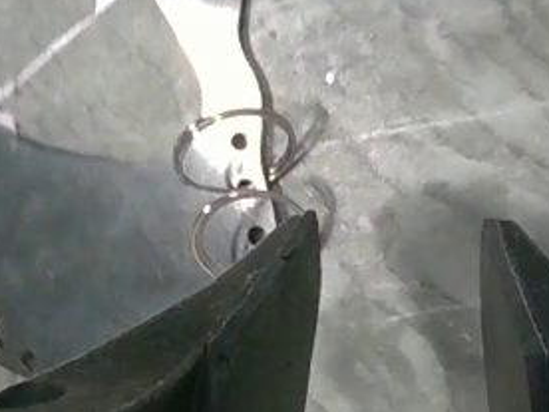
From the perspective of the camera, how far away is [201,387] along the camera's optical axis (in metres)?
0.082

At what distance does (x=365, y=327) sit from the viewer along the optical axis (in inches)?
6.75

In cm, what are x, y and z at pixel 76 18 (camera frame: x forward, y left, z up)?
(19.5, 4.2, 4.1)

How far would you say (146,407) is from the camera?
73 millimetres

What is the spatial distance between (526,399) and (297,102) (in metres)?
0.106

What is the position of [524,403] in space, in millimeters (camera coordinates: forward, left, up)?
(76, -22, -18)

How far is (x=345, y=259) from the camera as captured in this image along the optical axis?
17.2 cm

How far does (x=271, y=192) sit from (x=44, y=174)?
5.6cm

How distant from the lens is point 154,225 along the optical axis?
19.1cm

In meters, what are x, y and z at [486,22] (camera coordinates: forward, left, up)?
(0.152, -0.039, 0.033)

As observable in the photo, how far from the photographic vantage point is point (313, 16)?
0.553 ft

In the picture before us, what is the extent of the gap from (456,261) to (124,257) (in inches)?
2.91

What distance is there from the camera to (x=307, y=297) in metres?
0.136

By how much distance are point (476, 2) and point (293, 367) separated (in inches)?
2.94

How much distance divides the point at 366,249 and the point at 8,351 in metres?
0.092

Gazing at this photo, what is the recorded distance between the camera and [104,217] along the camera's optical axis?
197mm

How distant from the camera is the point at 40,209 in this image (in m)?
0.205
